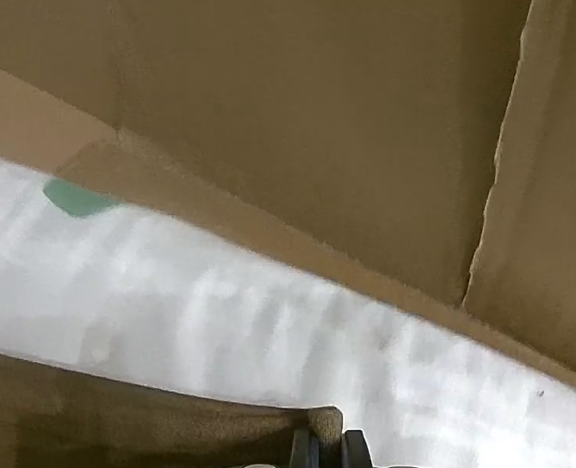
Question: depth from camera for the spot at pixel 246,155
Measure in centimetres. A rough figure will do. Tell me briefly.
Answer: Looks like 27 centimeters.

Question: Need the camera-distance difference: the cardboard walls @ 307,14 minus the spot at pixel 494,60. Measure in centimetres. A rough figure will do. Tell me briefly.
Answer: Around 4 centimeters, I think.

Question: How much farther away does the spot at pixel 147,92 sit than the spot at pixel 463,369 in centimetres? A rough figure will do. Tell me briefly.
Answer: I'd say 10 centimeters.

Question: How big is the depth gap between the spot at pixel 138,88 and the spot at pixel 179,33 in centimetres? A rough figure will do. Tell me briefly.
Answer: by 5 centimeters

